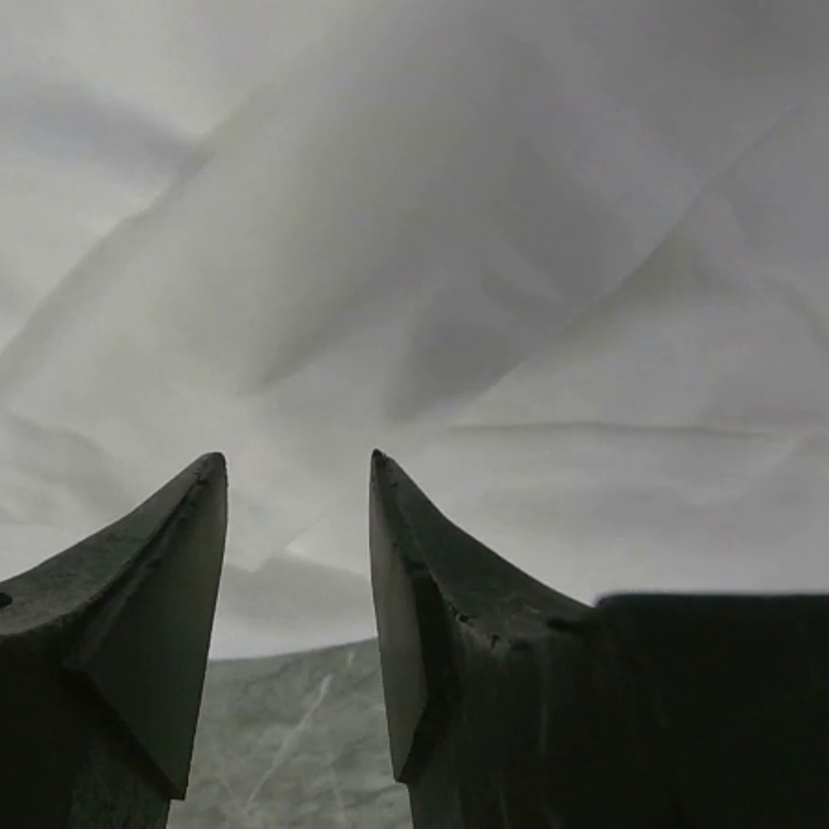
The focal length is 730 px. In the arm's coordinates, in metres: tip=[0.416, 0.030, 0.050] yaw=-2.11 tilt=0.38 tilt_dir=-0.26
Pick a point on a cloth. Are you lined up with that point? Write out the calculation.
Cloth: at (530, 220)
Where the gripper would land: (317, 389)
Offset right in the picture: about 0.046 m
Offset up in the picture: about 0.044 m
Picture right, in the arm's axes = (cos(yaw), sin(yaw)) = (cos(-2.11), sin(-2.11)) = (-0.513, -0.858)
Picture up, in the arm's axes = (-sin(yaw), cos(yaw)) = (0.858, -0.513)
Move = offset right * picture right + offset up * picture up = 0.046 * (-0.513, -0.858) + 0.044 * (0.858, -0.513) = (0.014, -0.062) m
Goal = tip + move = (0.416, 0.030) + (0.014, -0.062) = (0.430, -0.032) m
Length of the move = sqrt(0.014^2 + (-0.062)^2) = 0.064 m
Lined up (within 0.02 m)? 0.064 >= 0.02, so no
